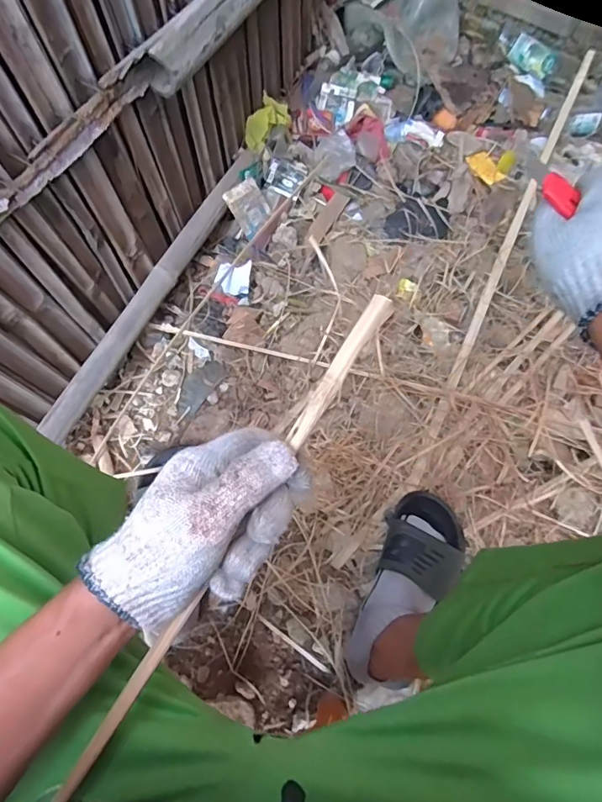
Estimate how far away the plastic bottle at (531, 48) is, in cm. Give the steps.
Edge pixels: (498, 37), (554, 69)
Physical size ≈ 14.2 cm
Size in pixels = sqrt((554 - 498)^2 + (69 - 37)^2) = 64 px
Focal length ≈ 480 px
Distance = focal length * physical size / size in pixels = 480 * 14.2 / 64 = 106.5 cm
